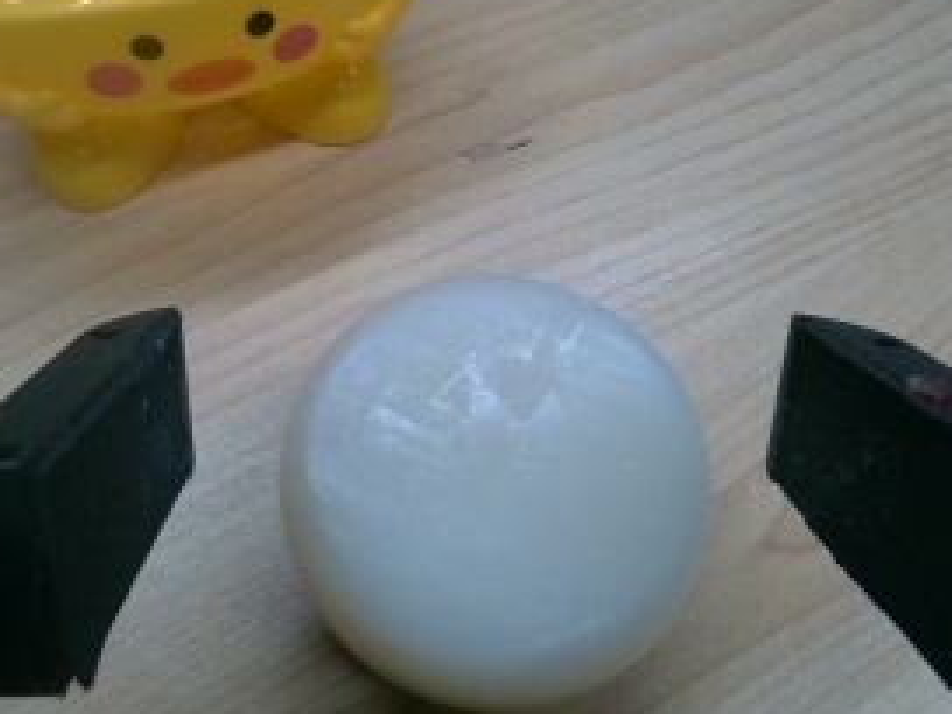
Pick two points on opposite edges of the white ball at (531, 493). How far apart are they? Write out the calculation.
True size ≈ 6.2 cm
Opposite edges: (281, 493), (708, 493)
Apparent size = 708 − 281 = 427 px
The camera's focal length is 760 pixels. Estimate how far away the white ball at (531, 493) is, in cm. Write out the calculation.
Distance from the camera = focal length × true size ÷ apparent size = 760 × 6.2 ÷ 427 = 11.0 cm
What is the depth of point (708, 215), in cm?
18.2
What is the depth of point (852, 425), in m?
0.078
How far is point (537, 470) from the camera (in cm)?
10.8
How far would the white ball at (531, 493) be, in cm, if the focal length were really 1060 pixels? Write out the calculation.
Distance from the camera = focal length × true size ÷ apparent size = 1060 × 6.2 ÷ 427 = 15.4 cm
